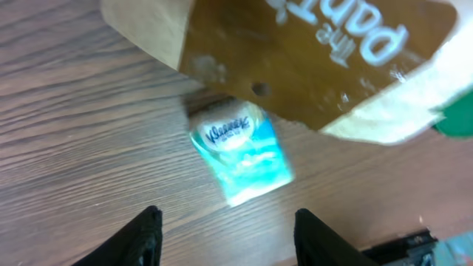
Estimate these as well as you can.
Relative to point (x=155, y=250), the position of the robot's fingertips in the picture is higher.
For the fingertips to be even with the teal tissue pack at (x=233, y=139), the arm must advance 6 centimetres.
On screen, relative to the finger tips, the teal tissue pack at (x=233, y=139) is higher.
